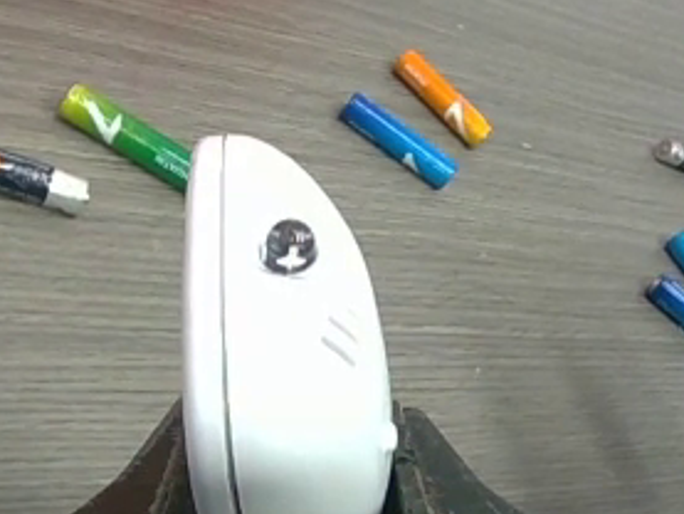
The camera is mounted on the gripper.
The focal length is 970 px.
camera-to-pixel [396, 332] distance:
11.1 inches
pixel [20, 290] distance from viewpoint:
8.8 inches
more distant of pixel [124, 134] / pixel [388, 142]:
pixel [388, 142]
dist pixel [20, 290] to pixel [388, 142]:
5.6 inches
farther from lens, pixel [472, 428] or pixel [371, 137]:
pixel [371, 137]
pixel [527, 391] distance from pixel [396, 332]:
1.9 inches
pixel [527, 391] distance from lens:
11.7 inches
